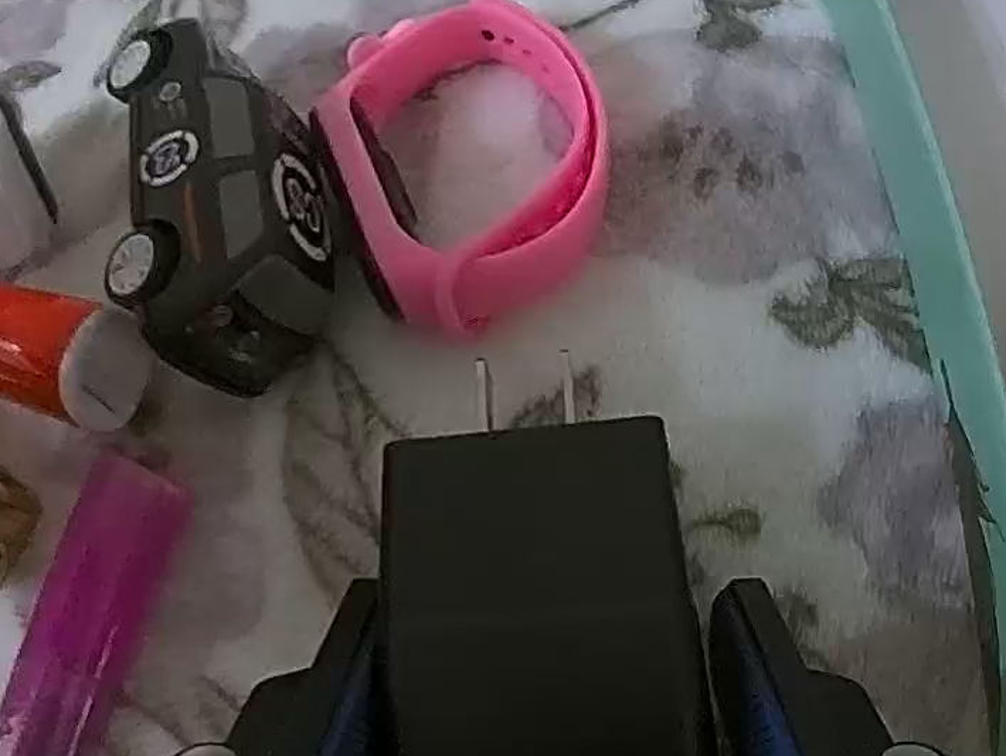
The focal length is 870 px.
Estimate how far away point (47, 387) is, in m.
0.12
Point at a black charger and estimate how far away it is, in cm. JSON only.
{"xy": [537, 644], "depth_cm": 9.9}
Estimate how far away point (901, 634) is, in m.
0.12
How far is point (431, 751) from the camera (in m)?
0.09
